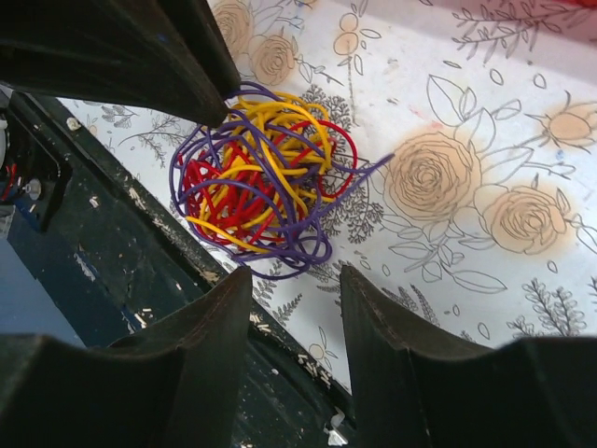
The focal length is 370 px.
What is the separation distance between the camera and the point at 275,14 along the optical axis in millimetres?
197

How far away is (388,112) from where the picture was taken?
0.169 meters

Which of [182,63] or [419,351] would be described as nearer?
[419,351]

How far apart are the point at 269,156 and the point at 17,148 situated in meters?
0.309

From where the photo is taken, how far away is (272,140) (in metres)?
0.156

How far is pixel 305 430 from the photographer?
0.201 m

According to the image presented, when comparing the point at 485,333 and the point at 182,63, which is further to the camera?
the point at 485,333

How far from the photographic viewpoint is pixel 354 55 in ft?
0.579

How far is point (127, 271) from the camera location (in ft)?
0.885

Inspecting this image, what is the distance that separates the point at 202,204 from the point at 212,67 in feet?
0.182

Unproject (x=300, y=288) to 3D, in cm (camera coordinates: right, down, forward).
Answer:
(0.1, 3.2, 19.5)

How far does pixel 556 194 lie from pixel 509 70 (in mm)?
53

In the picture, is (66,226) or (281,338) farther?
(66,226)

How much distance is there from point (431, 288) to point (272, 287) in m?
0.084

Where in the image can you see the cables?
[256,187]

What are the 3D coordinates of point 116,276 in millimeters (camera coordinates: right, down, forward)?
(-138, 37, 275)

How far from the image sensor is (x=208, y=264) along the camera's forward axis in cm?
23.9

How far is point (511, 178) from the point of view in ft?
0.480
